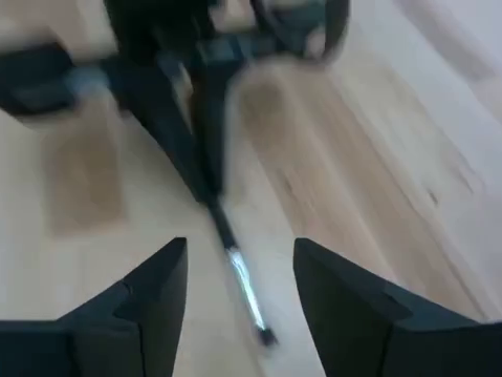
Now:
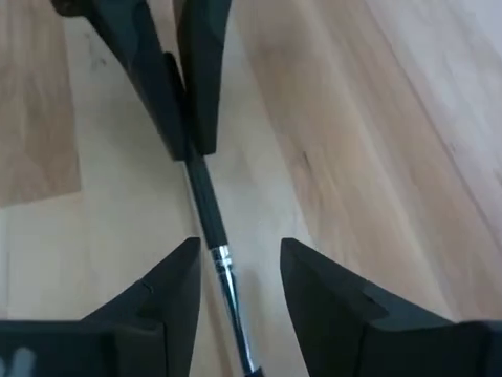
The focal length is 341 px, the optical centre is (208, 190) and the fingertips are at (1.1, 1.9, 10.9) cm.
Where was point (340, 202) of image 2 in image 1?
[315, 215]
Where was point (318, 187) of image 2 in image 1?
[299, 206]
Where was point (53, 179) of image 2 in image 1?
[107, 213]
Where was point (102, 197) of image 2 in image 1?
[145, 225]
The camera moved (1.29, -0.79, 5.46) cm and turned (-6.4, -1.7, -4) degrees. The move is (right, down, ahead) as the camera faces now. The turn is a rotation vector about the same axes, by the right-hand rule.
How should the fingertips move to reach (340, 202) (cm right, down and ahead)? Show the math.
Same point in image 1: (315, 215)
Lens distortion: small
Without the rotation = (315, 215) rotated by (6.4, 1.7, 4) degrees = (325, 185)
Parallax in y = 185 - 202 = -17 px
Pixels from centre = 185 - 190 = -5 px
Depth = (focal length · move down - pixels from centre · move ahead) / parallax = (341 · (-0.79) - (-5) · 5.46) / (-17) = (-269.39 - (-27.3)) / (-17) = -242.09 / (-17) = 14.2 cm
Right of the camera = (x - centre x) · depth / focal length = (340 - 208) · 14.2 / 341 = 5.5 cm
Down from the camera = (y - centre y) · depth / focal length = (202 - 190) · 14.2 / 341 = 0.5 cm
From the fingertips = (right, down, depth) - fingertips = (5.5, 0.5, 14.2) - (1.1, 1.9, 10.9) = (4.4, -1.4, 3.3) cm
Between the fingers? no
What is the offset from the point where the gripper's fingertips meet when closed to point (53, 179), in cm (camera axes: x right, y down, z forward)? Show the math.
Same point in image 1: (107, 213)
Lens distortion: small
Without the rotation = (107, 213) rotated by (6.4, 1.7, 4) degrees = (118, 168)
Parallax in x = 118 - 53 = 65 px
Pixels from centre = 118 - 208 = -90 px
Depth = (focal length · move right - pixels from centre · move ahead) / parallax = (341 · 1.29 - (-90) · 5.46) / 65 = (439.89 - (-491.4)) / 65 = 931.29 / 65 = 14.3 cm
Right of the camera = (x - centre x) · depth / focal length = (53 - 208) · 14.3 / 341 = -6.5 cm
Down from the camera = (y - centre y) · depth / focal length = (179 - 190) · 14.3 / 341 = -0.5 cm
From the fingertips = (right, down, depth) - fingertips = (-6.5, -0.5, 14.3) - (1.1, 1.9, 10.9) = (-7.6, -2.4, 3.4) cm
Between the fingers? no
